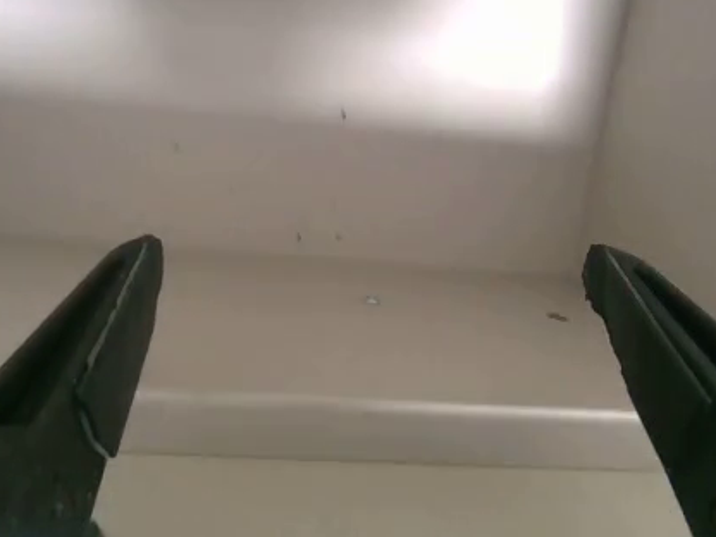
<question>Work out how far the surface at (7,100) is from the camera's viewpoint. No need to be exact. Tell me briefly.</question>
<answer>Maybe 25 centimetres.</answer>
<question>distance from camera to the surface at (205,205)? No need to be exact. Answer in a sentence.</question>
<answer>The surface at (205,205) sits about 27 centimetres away.</answer>
<question>From this vantage point, how far off is the surface at (143,98)? No need to be exact. Tell me briefly.</question>
<answer>Close to 26 centimetres.</answer>
<question>What depth would a depth sensor at the camera report for the surface at (116,138)? No need to be exact. Tell me briefly.</question>
<answer>Somewhere near 26 centimetres.</answer>
